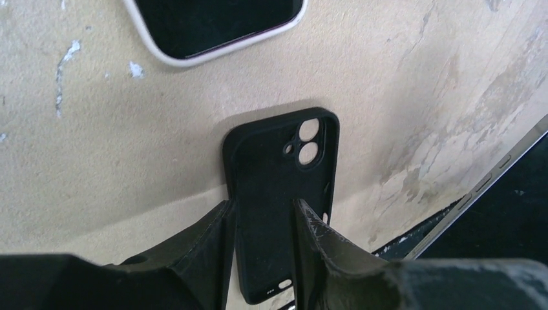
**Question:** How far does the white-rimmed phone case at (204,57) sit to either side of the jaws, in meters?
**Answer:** 0.023 m to the left.

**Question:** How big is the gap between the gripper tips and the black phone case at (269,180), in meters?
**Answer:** Around 0.029 m.

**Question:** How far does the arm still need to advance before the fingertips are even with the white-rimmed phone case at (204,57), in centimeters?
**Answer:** Around 2.6 cm.

